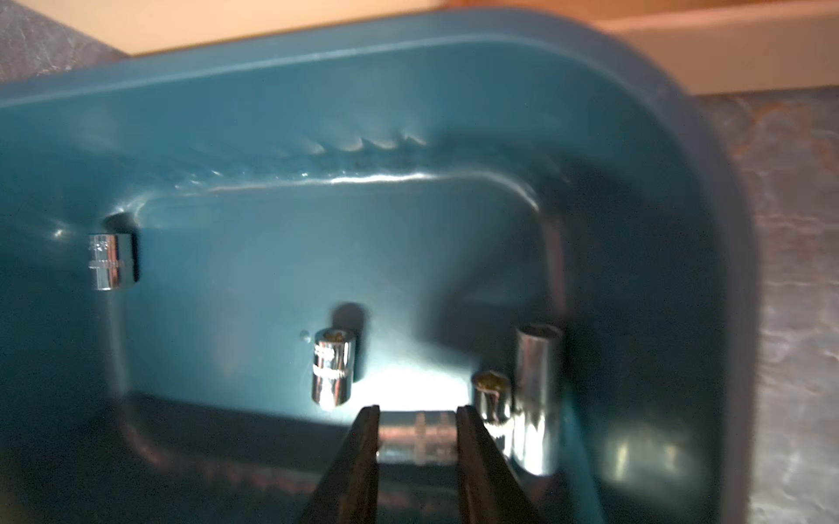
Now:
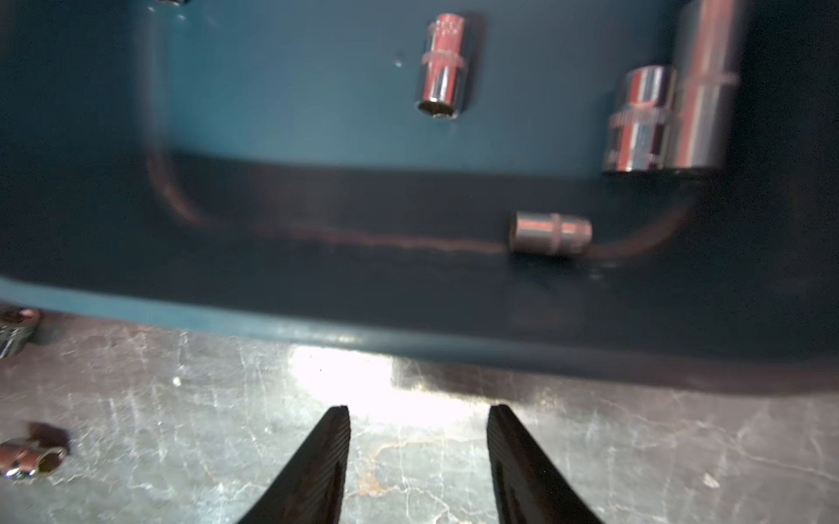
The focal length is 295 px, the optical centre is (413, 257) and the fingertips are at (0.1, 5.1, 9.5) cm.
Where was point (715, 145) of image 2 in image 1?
[548, 459]
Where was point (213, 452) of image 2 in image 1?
out of view
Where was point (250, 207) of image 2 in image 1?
[195, 442]
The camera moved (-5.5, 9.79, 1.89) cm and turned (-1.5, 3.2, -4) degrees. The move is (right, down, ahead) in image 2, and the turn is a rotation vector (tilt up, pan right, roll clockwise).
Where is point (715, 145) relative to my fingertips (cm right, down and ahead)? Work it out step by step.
In image 1: (548, 459)
Lens distortion: small
Without the rotation = (548, 459) rotated by (1.5, -3.2, 4) degrees = (513, 452)
Shift in y = 452 - 145 = 307 px
Pixels from centre = 452 - 257 = 195 px
Depth = (focal length × move down - pixels from centre × move ahead) / shift = (295 × 9.79 - 195 × 1.89) / 307 = (2888.05 - 368.55) / 307 = 2519.5 / 307 = 8.2 cm
Right of the camera ≈ 8.5 cm
Down from the camera ≈ -2.9 cm
From the fingertips = (right, down, depth) - fingertips = (8.5, -2.9, 8.2) - (0.1, 5.1, 9.5) = (8.4, -8.0, -1.3) cm
Would closing now pinch that exact spot? no
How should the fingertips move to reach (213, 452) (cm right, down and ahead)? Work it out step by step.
In image 1: out of view, so can't triangulate
Depth by eye ≈ 14.8 cm
Right of the camera ≈ -10.1 cm
Down from the camera ≈ 9.2 cm
From the fingertips = (right, down, depth) - fingertips = (-10.1, 9.2, 14.8) - (0.1, 5.1, 9.5) = (-10.2, 4.1, 5.3) cm
Would closing now pinch that exact spot? no
